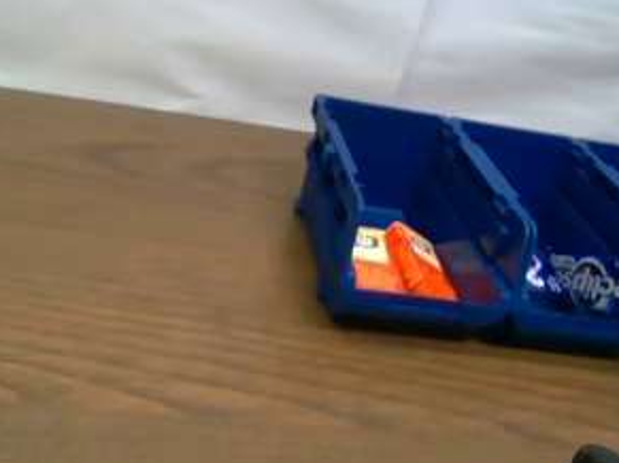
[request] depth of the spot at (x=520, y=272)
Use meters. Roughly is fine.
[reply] 0.39 m
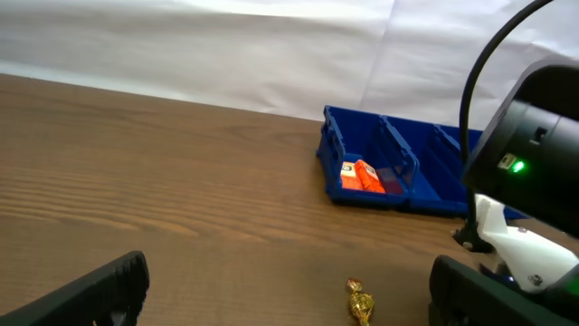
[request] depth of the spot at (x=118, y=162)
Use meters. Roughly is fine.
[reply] 0.40 m
